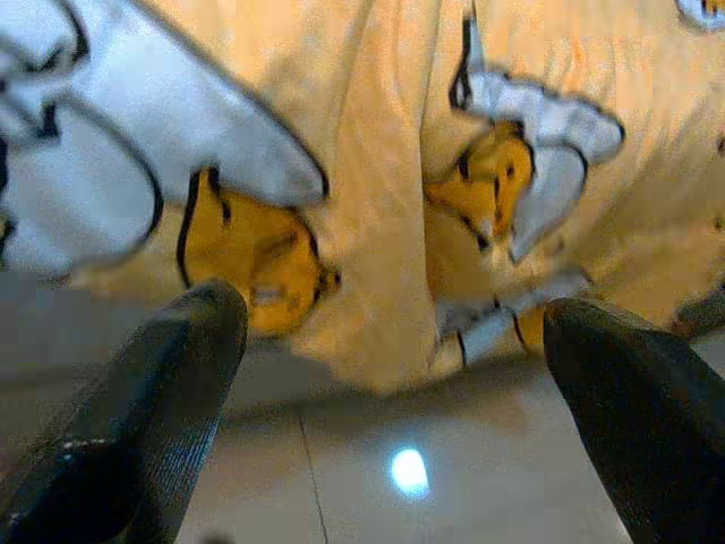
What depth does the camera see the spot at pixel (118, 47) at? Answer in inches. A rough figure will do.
about 11 inches
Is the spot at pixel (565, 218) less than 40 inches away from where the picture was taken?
yep
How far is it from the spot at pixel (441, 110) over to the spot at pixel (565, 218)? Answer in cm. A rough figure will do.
about 20 centimeters
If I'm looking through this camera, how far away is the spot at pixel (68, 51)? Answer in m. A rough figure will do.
about 0.27 meters
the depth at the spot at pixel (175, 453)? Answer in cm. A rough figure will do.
about 7 centimeters
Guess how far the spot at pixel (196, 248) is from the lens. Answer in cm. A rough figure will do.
about 35 centimeters
